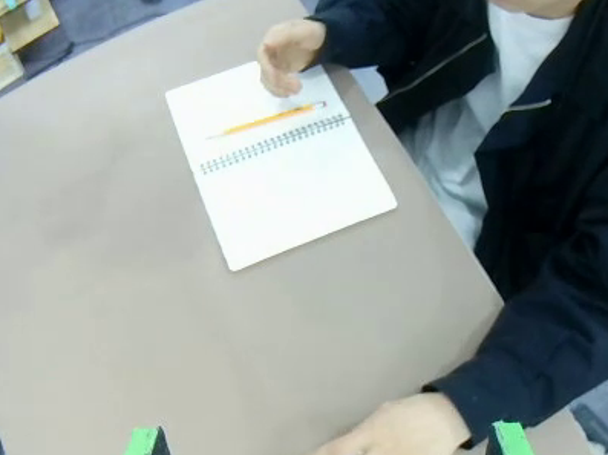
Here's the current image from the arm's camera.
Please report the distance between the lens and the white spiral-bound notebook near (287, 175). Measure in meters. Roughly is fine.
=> 0.65 m
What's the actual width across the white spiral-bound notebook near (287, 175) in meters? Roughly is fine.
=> 0.21 m
